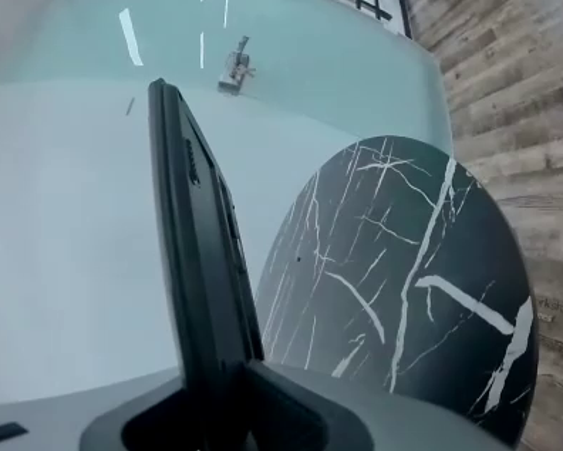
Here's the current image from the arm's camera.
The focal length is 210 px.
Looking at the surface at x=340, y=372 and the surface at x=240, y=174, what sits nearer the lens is the surface at x=340, y=372.
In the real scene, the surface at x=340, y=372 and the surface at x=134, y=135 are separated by 973 mm, point to point.
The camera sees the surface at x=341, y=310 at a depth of 297 mm.
